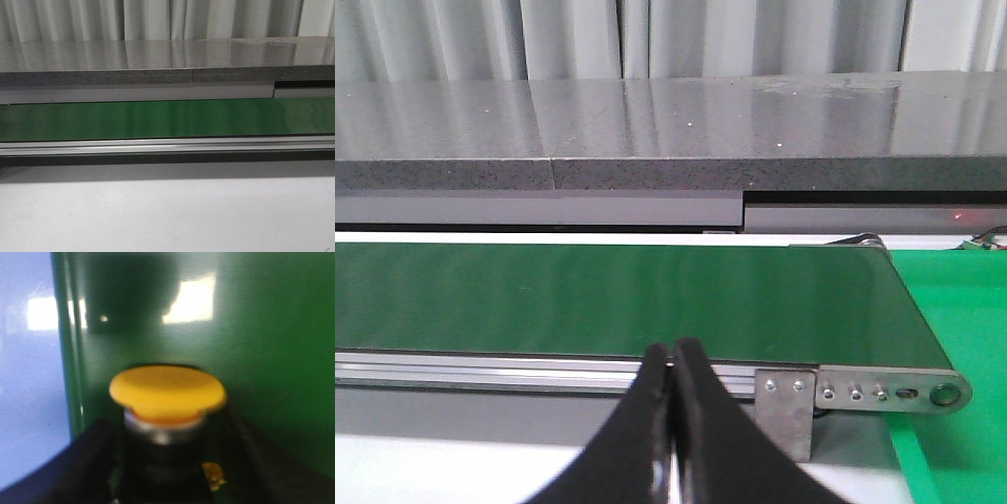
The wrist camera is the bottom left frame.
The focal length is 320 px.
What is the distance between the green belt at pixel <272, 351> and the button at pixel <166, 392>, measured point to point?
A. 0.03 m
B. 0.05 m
B
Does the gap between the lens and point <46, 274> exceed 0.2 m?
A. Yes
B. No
B
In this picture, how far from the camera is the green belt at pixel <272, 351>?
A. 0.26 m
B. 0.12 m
B
